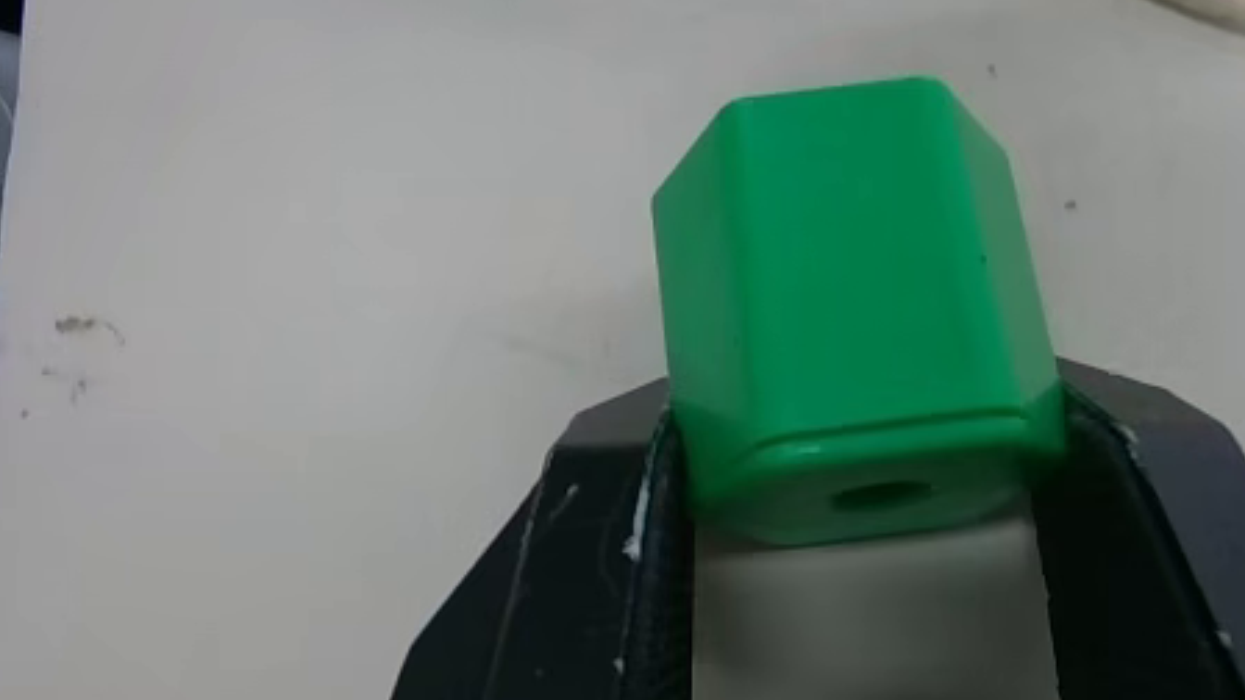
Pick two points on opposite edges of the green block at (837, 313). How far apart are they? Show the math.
True size ≈ 3.0 cm
Opposite edges: (664, 336), (1033, 289)
Apparent size = √((1033 - 664)² + (336 - 289)²) = 372 px
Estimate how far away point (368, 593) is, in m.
0.102
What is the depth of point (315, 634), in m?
0.101
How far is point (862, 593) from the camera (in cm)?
9.5
